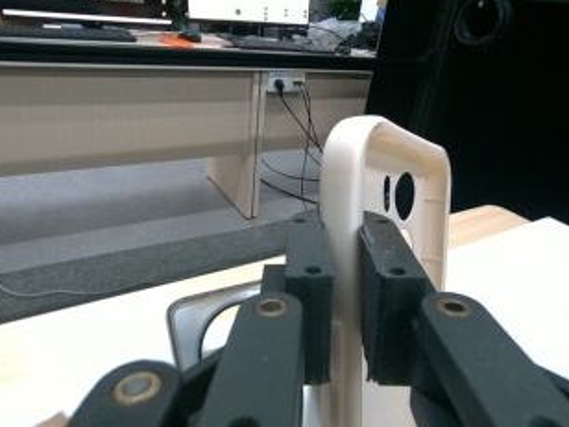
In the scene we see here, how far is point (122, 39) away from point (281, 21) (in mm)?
786

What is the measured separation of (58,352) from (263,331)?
0.366 m

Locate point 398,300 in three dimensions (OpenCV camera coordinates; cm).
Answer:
(2.2, 1.7, 7.6)

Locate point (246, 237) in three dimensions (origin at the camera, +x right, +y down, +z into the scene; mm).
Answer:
(-161, 105, 1756)

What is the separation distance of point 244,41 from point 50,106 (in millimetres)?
774

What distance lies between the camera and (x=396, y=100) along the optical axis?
1441 mm

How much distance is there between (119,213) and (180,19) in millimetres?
887

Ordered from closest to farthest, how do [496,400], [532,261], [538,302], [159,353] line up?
[496,400] → [159,353] → [538,302] → [532,261]

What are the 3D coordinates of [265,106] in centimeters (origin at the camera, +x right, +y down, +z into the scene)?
(-7.6, -43.4, 163.6)

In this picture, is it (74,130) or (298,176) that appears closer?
(74,130)

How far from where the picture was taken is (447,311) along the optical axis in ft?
0.227

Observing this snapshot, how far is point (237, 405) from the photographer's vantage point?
5.0 centimetres

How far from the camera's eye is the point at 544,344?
377 millimetres

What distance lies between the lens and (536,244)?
545 mm

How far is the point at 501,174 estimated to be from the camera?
1.250m

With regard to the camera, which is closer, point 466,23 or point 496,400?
point 496,400

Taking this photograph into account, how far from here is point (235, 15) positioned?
5.846 ft

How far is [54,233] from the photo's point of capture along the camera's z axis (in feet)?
5.496

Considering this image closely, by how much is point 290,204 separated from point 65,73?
1106 mm

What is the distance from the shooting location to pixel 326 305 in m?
0.079

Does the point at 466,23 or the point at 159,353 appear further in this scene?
the point at 466,23

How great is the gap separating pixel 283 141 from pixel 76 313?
143.3cm

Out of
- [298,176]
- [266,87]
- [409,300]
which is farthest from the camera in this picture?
[298,176]
